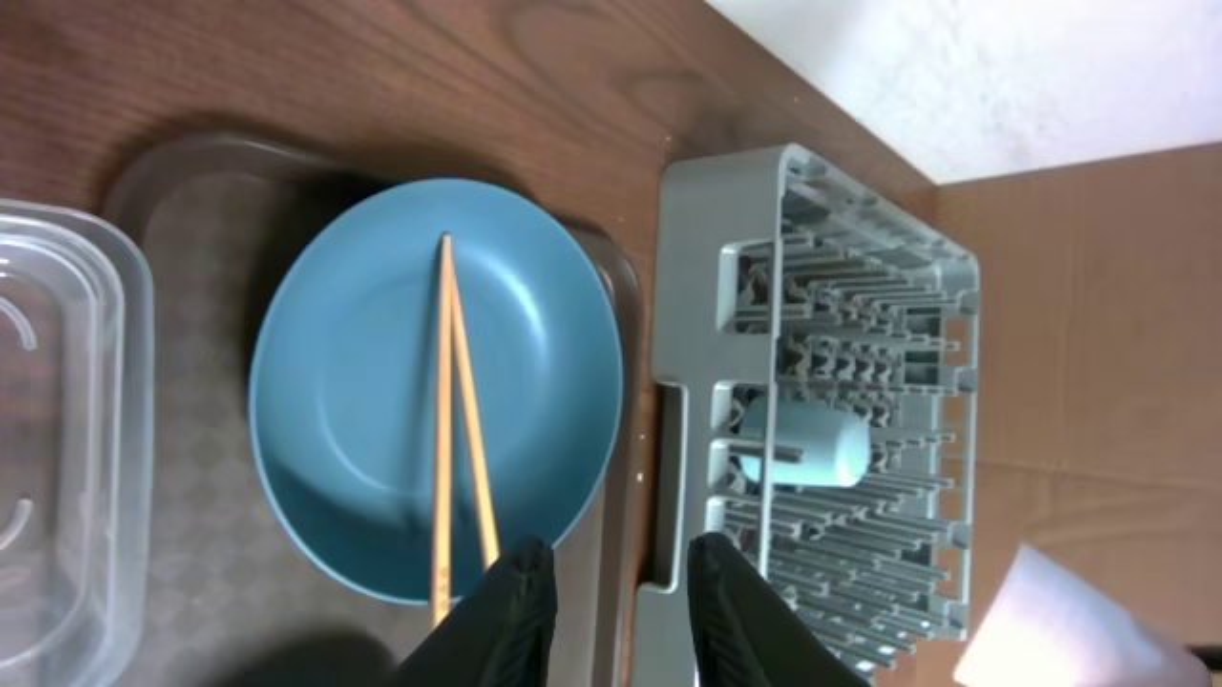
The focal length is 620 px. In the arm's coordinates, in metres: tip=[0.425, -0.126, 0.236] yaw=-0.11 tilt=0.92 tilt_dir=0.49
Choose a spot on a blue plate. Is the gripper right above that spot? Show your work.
Blue plate: pixel (346, 352)
Going straight down, the gripper lands at: (195, 427)
Offset right in the image ≈ 0.062 m
Offset up in the image ≈ 0.032 m
Image right, in the arm's axes = (cos(yaw), sin(yaw)) = (cos(-0.11), sin(-0.11)) = (0.994, -0.110)
Image up, in the arm's axes = (-sin(yaw), cos(yaw)) = (0.110, 0.994)
Move = offset right * image right + offset up * image up = 0.062 * (0.994, -0.110) + 0.032 * (0.110, 0.994) = (0.065, 0.025) m
New position = tip + move = (0.425, -0.126) + (0.065, 0.025) = (0.490, -0.101) m
Distance to move = sqrt(0.065^2 + 0.025^2) = 0.070 m
Lined up (within 0.02 m)? 0.070 >= 0.02, so no
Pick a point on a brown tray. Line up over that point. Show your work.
Brown tray: pixel (226, 199)
Going straight down, the gripper lands at: (195, 427)
Offset right in the image ≈ 0.009 m
Offset up in the image ≈ 0.097 m
Image right, in the arm's axes = (cos(yaw), sin(yaw)) = (cos(-0.11), sin(-0.11)) = (0.994, -0.110)
Image up, in the arm's axes = (-sin(yaw), cos(yaw)) = (0.110, 0.994)
Move = offset right * image right + offset up * image up = 0.009 * (0.994, -0.110) + 0.097 * (0.110, 0.994) = (0.020, 0.095) m
New position = tip + move = (0.425, -0.126) + (0.020, 0.095) = (0.445, -0.031) m
Distance to move = sqrt(0.020^2 + 0.095^2) = 0.097 m
Lined up already (within 0.02 m)? 0.097 >= 0.02, so no
